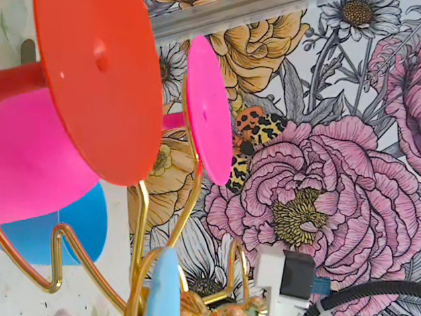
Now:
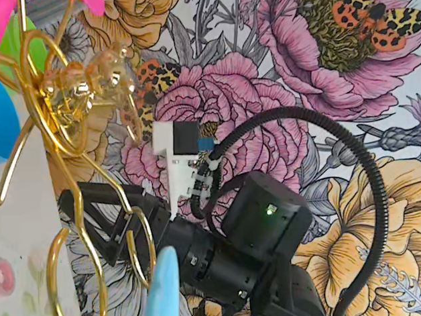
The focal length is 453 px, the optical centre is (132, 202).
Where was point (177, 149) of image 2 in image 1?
[285, 289]
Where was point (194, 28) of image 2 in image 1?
[310, 80]
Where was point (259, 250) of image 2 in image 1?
out of view
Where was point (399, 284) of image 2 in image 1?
out of view
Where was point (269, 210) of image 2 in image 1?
out of view
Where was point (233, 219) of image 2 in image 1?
out of view
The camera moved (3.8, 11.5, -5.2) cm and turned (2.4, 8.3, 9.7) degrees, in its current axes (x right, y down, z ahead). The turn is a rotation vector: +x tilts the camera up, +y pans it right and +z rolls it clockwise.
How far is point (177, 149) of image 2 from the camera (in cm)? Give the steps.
In image 1: (285, 289)
Lens distortion: small, but non-square pixels can throw off triangulation
Depth ≈ 44.3 cm
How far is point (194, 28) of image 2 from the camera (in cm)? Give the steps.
In image 1: (310, 80)
Lens distortion: small, but non-square pixels can throw off triangulation
Depth ≈ 89.7 cm
